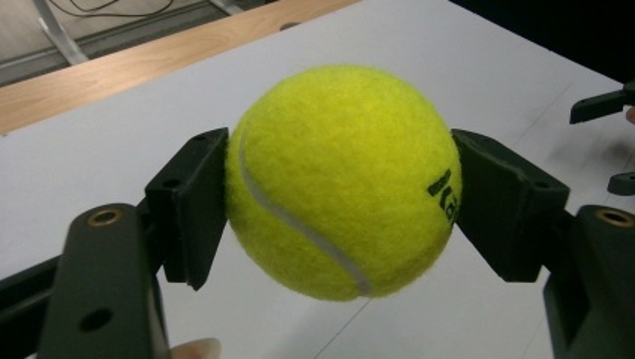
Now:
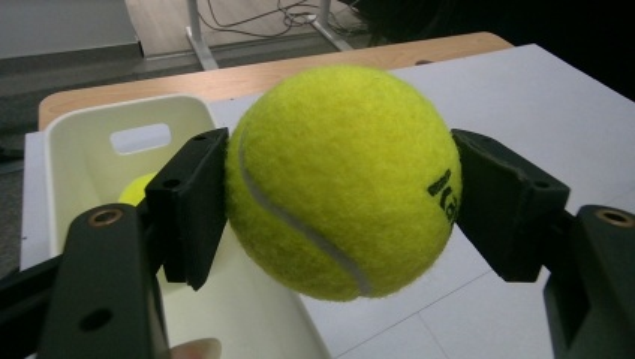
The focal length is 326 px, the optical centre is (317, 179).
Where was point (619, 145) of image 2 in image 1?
[504, 87]
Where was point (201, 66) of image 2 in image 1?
[68, 64]
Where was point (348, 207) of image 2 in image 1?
moved
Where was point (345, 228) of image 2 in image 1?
moved
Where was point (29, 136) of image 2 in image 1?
out of view
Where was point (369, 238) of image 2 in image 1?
moved
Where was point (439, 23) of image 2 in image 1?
out of view
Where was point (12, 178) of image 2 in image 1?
out of view
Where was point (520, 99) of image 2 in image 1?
[398, 52]
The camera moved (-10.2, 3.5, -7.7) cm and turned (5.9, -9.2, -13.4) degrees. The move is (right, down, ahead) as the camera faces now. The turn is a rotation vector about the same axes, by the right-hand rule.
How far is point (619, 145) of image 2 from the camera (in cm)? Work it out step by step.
Same point in image 1: (504, 87)
Lens distortion: small
Without the rotation = (504, 87) rotated by (-5.9, 9.2, 13.4) degrees = (591, 170)
Disparity in x = 591 - 619 = -28 px
Pixels from centre = 591 - 317 = 274 px
Depth = (focal length × move right - pixels from centre × move ahead) / disparity = (326 × (-10.2) - 274 × (-7.7)) / (-28) = (-3325.2 - (-2109.8)) / (-28) = -1215.4 / (-28) = 43.4 cm
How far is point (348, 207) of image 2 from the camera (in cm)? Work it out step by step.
Same point in image 1: it moved, so can't triangulate
Depth by eye ≈ 6.0 cm
